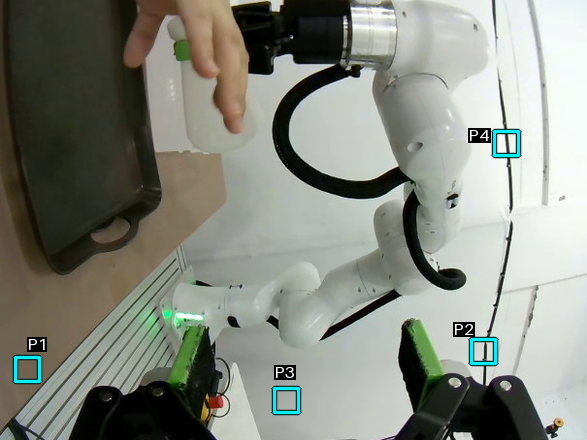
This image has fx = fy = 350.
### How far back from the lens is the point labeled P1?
Looks like 0.25 metres.

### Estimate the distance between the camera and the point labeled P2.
Close to 1.94 metres.

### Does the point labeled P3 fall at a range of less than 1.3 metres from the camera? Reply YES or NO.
NO

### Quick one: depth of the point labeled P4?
1.56 metres, roughly.

